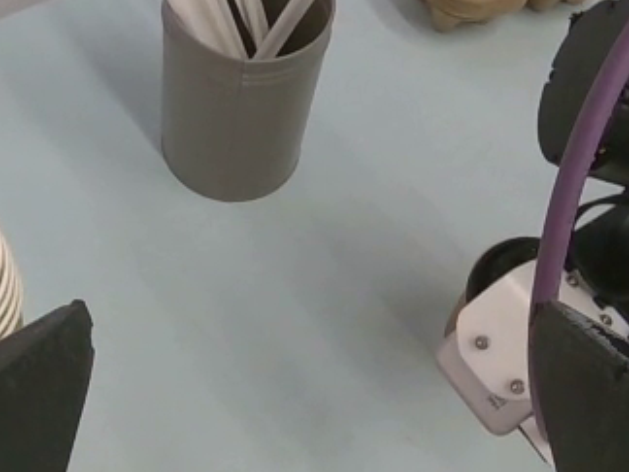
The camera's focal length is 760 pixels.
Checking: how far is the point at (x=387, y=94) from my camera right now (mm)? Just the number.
632

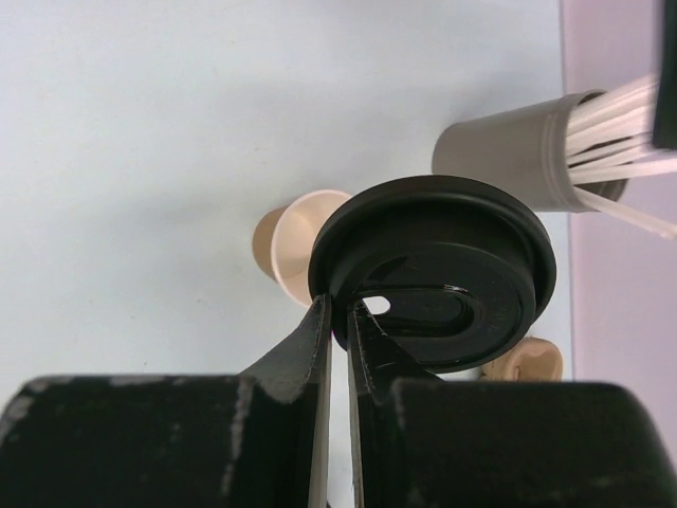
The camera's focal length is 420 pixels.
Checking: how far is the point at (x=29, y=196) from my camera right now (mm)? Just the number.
284

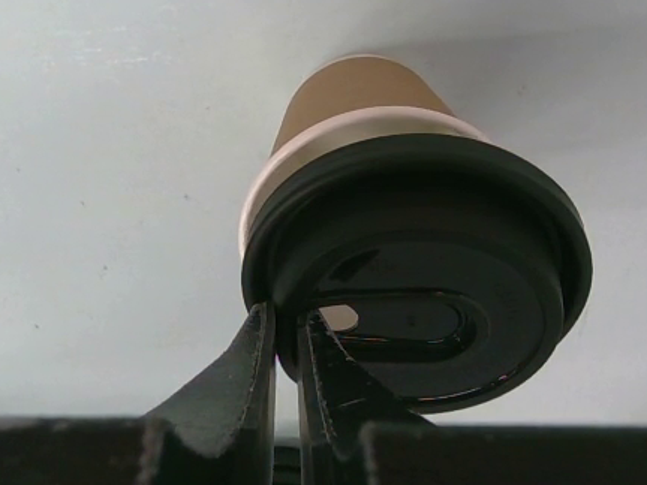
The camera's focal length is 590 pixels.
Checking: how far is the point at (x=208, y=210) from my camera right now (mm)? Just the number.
278

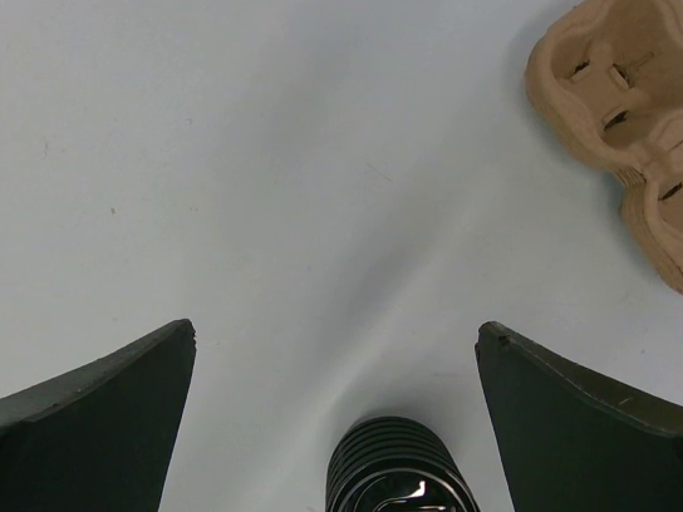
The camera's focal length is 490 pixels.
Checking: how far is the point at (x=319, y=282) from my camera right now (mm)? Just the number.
360

